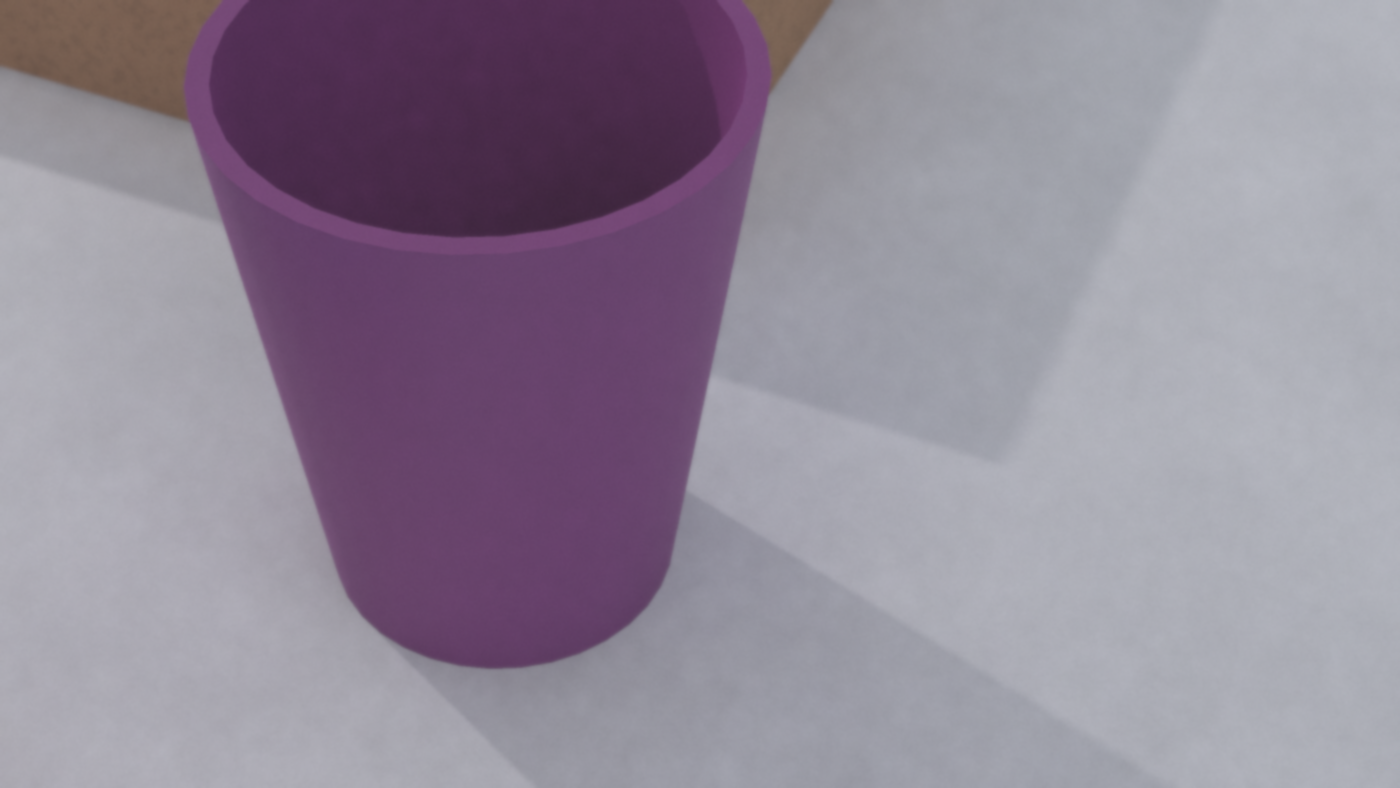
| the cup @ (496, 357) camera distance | 27 cm. |
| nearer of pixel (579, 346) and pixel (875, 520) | Pixel (579, 346). |
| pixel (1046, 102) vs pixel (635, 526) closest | Pixel (635, 526). |
